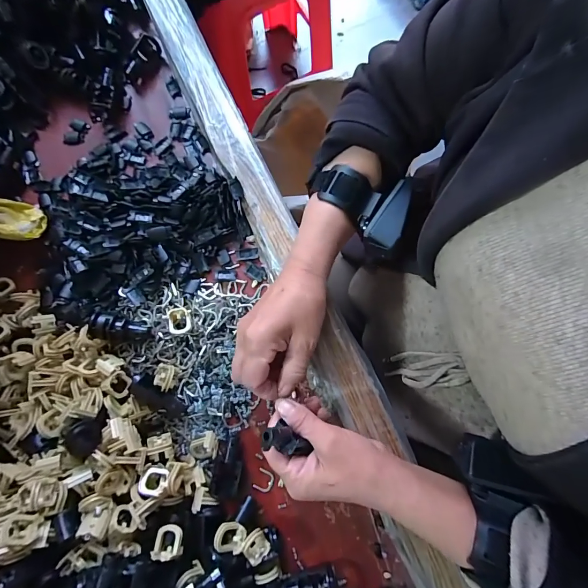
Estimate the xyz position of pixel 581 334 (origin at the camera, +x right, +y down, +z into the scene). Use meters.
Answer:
(0.129, 0.018, 0.156)

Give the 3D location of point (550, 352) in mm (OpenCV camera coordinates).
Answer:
(122, 28, 167)

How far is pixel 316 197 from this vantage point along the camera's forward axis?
300 mm

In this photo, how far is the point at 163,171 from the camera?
387 millimetres

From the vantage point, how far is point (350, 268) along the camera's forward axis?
46.8cm

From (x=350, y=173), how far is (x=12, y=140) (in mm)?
406

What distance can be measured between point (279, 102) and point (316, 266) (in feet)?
1.83

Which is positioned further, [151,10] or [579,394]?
[151,10]

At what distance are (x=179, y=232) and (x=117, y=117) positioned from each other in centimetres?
18.2

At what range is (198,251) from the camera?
36.9 cm

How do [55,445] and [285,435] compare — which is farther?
[55,445]

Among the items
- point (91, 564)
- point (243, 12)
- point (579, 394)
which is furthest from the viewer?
point (243, 12)

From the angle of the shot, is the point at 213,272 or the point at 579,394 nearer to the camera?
the point at 579,394

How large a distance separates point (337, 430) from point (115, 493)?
208 millimetres

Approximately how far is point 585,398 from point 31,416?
42.1cm

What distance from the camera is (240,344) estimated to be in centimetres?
27.7

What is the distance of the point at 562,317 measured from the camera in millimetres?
162

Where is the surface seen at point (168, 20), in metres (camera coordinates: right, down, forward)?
(-0.152, -0.331, 0.422)

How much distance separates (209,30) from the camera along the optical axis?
29.82 inches

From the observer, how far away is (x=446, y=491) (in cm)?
25.4

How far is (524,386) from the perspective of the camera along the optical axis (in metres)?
0.18

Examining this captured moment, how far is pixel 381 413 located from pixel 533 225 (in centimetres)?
22.0

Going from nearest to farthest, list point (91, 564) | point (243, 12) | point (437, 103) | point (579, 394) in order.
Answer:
point (579, 394), point (437, 103), point (91, 564), point (243, 12)
